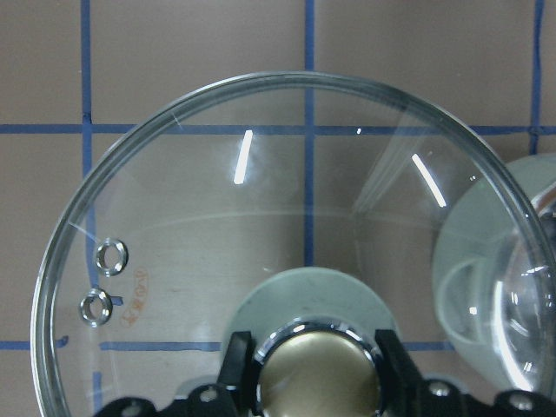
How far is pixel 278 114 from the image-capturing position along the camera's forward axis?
41.9 centimetres

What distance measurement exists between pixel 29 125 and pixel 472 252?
0.451 m

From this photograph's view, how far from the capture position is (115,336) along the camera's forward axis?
443 millimetres

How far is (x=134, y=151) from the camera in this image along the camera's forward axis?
197 mm

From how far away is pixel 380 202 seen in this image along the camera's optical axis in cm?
42.8

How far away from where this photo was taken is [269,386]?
0.431 feet

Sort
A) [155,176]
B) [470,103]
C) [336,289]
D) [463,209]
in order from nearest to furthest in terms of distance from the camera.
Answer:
[336,289] < [463,209] < [155,176] < [470,103]

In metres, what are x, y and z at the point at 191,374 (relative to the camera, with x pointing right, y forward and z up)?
(-0.100, 0.446, -0.186)

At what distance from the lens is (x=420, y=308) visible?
44.2cm

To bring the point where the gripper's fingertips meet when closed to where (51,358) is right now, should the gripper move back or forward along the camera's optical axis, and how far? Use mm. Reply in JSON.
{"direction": "forward", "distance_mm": 32}

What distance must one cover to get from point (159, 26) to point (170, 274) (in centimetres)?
26.4

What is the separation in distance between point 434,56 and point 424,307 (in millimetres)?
271

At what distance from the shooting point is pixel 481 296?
317 millimetres

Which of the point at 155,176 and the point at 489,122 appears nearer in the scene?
the point at 155,176

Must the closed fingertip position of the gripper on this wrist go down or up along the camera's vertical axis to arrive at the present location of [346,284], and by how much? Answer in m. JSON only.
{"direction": "up", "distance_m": 0.029}

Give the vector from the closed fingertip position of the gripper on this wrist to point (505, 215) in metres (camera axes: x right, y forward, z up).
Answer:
(0.101, 0.043, 0.055)

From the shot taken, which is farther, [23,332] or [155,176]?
[23,332]

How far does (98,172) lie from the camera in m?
0.194

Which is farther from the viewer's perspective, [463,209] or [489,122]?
[489,122]

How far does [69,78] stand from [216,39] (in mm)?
161

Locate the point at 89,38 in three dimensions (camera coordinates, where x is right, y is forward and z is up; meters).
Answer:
(-0.203, 0.423, 0.179)

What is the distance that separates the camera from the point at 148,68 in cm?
42.5

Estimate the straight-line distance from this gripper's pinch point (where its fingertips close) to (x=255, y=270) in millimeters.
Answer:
282

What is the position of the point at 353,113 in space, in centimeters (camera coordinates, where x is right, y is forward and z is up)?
(7.4, 41.9, 9.8)

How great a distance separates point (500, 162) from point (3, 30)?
19.28 inches

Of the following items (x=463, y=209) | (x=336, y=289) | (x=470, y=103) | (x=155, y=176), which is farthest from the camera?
(x=470, y=103)

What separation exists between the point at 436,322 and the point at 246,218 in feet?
0.785
